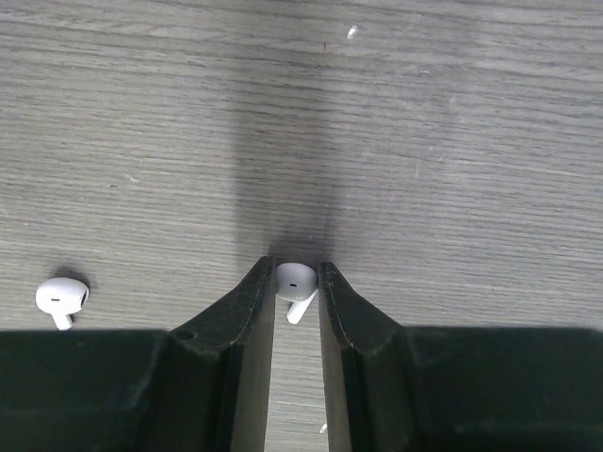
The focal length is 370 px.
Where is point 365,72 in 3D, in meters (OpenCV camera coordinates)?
(0.020, -0.049, 0.116)

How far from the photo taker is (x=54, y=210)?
142 millimetres

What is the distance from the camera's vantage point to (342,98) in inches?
4.74

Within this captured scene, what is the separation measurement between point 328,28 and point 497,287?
0.402 feet

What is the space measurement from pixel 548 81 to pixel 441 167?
0.041 m

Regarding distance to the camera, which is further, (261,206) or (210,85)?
(261,206)

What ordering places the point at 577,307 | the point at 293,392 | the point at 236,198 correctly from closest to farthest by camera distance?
the point at 236,198 → the point at 577,307 → the point at 293,392

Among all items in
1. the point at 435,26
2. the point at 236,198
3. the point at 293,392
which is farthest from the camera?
the point at 293,392

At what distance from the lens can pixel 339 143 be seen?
127mm

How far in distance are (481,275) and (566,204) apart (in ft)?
0.134

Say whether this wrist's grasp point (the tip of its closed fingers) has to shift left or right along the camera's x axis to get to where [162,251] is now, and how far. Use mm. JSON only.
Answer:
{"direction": "left", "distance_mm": 54}

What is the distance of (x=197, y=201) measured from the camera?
13.9cm

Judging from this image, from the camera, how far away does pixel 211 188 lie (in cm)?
13.6

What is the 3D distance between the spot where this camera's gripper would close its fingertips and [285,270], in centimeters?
0.5

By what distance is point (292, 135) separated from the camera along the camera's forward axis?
0.414ft

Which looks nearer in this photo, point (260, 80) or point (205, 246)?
point (260, 80)

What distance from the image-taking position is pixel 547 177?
13.2 centimetres

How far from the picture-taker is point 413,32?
11.1 cm

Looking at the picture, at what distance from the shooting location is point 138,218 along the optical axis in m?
0.143

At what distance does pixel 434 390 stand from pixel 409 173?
110mm

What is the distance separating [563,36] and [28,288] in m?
0.222

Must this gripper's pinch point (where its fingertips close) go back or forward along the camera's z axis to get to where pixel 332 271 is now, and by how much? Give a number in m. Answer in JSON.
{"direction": "back", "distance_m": 0.024}

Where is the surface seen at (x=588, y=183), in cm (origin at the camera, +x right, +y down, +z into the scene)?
(10.4, -1.5, 13.3)

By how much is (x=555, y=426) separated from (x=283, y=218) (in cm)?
11.7

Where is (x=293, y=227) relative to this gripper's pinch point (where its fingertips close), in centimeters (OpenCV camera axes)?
(-0.1, -1.7, -0.6)

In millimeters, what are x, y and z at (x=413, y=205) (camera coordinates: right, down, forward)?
(41, -7, 138)
